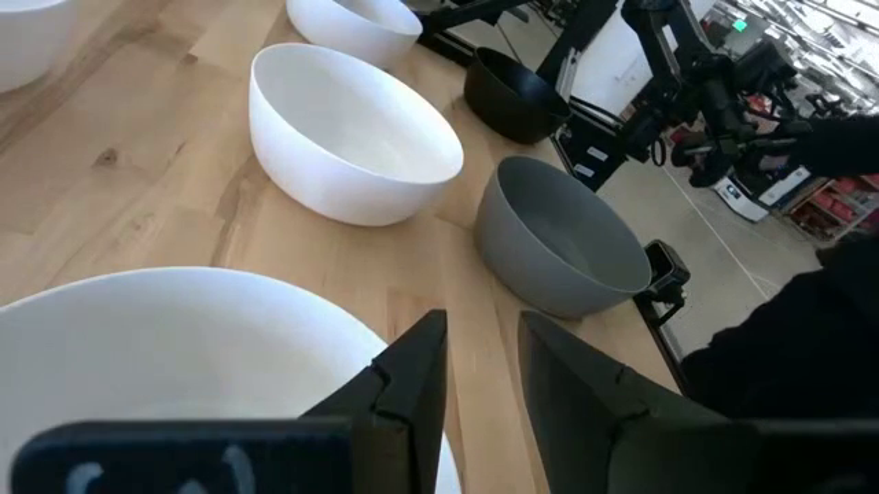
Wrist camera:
how much further does the gripper need to advance to be level with the glossy white bowl near (x=349, y=26)
(in centimeters)
37.9 cm.
wrist view, how much up or down to line the jaws with the glossy white bowl near (x=349, y=26) in centimeters?
Up 11.4 cm.
The matte grey bowl near (x=563, y=214): nearer than 22 cm to the end effector's fingertips? True or false?
False.
left/right distance from the fingertips to the glossy white bowl near (x=349, y=26)
(in centimeters)
Left 10.2 cm.
